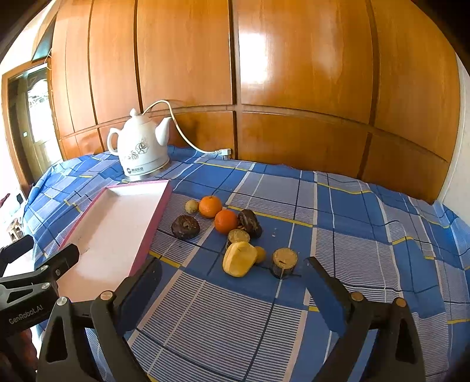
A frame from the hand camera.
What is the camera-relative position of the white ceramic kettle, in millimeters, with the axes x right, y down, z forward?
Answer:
(-232, -143, 418)
